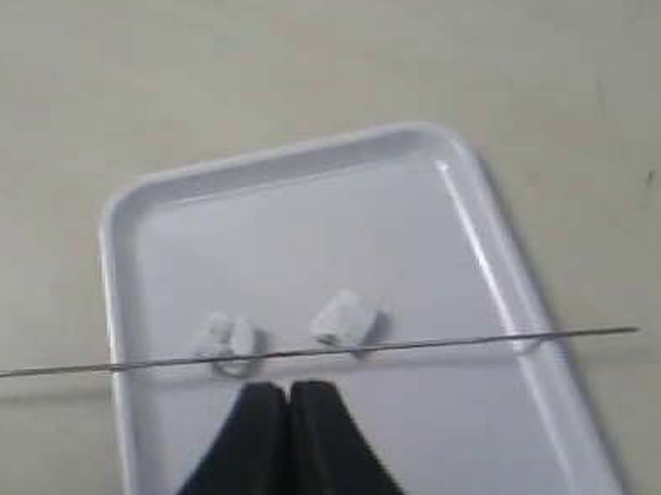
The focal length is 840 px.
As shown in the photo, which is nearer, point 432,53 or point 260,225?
point 260,225

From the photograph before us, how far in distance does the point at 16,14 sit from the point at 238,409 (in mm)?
475

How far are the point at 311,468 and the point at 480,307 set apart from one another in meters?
0.317

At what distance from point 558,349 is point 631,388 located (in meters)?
0.036

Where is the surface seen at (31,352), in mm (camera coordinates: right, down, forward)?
(-140, 49, 389)

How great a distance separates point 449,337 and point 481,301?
2.5cm

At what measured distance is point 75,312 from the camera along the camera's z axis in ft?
1.314

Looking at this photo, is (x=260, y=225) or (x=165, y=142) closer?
(x=260, y=225)

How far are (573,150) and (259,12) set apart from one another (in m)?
0.206

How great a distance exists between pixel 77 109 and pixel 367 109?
0.165 metres

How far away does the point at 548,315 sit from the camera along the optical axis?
40.3 cm

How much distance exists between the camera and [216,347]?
38.8 centimetres

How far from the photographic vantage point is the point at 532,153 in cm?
45.5

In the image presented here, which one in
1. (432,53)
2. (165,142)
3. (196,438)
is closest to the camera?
(196,438)

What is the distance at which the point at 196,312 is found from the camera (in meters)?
0.399

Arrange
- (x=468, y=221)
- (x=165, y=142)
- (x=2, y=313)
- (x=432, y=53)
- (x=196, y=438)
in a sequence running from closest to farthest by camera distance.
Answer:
(x=196, y=438) < (x=2, y=313) < (x=468, y=221) < (x=165, y=142) < (x=432, y=53)

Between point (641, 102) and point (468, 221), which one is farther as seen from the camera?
point (641, 102)

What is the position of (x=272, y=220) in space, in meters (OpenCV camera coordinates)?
(-0.030, -0.014, 0.428)

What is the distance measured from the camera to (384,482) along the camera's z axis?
91 millimetres

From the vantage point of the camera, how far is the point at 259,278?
41.0 centimetres

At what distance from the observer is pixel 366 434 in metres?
0.368

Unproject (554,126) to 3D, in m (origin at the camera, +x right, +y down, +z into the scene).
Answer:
(0.123, -0.066, 0.465)

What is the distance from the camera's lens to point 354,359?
15.23 inches
